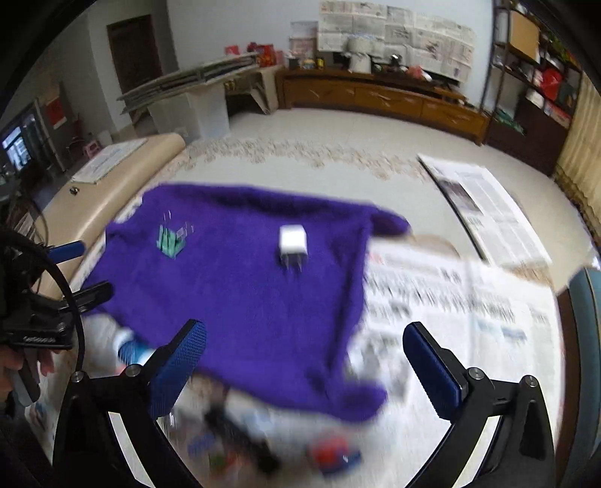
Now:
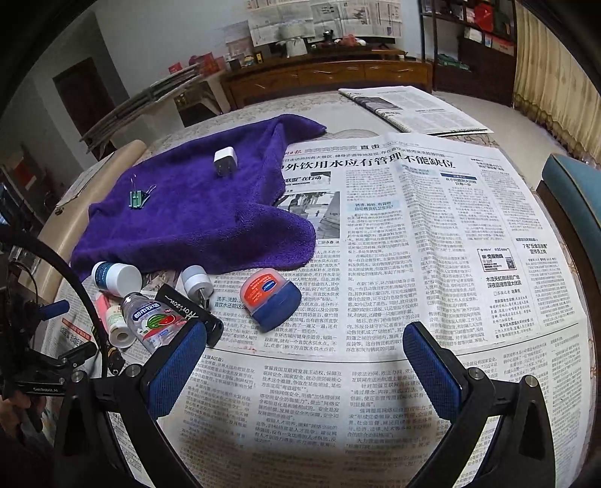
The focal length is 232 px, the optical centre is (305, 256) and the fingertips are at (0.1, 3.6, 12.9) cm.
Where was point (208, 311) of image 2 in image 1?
[267, 451]
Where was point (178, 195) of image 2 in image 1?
[226, 269]
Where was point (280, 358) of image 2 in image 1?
out of view
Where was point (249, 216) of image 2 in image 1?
[335, 396]
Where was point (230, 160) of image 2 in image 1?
[302, 256]
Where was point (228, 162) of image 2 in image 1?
[299, 257]
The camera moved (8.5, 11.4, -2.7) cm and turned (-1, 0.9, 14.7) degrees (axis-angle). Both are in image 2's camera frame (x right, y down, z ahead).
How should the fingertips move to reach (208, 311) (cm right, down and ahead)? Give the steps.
Match in image 1: (267, 451)
Lens distortion: too large to triangulate
Depth ≈ 16.3 cm
Right of the camera ≈ -7.4 cm
Down from the camera ≈ 4.2 cm
Offset = (right, down, depth) − fingertips = (-7.4, 4.2, 16.3) − (0.1, 3.6, 12.9) = (-7.5, 0.6, 3.4) cm
Would closing now pinch that exact spot? no
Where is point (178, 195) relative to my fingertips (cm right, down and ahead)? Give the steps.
Match in image 1: (226, 269)
Lens distortion: too large to triangulate
Depth ≈ 27.3 cm
Right of the camera ≈ -17.1 cm
Down from the camera ≈ -8.3 cm
Offset = (right, down, depth) − fingertips = (-17.1, -8.3, 27.3) − (0.1, 3.6, 12.9) = (-17.2, -11.9, 14.4) cm
Would closing now pinch that exact spot? no
